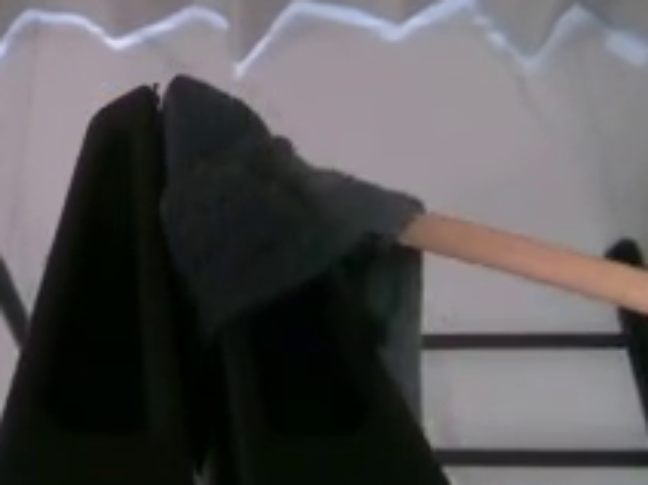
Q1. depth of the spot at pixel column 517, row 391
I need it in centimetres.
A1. 130.5 centimetres.

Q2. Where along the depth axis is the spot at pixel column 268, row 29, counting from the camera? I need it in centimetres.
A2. 149.3 centimetres.

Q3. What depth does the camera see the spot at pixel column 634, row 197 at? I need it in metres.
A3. 1.449 metres.

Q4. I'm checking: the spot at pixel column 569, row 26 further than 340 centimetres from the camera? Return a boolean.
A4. False

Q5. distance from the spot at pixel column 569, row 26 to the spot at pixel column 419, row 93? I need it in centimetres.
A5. 25.0 centimetres.

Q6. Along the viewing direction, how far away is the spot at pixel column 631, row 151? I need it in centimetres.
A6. 148.2 centimetres.

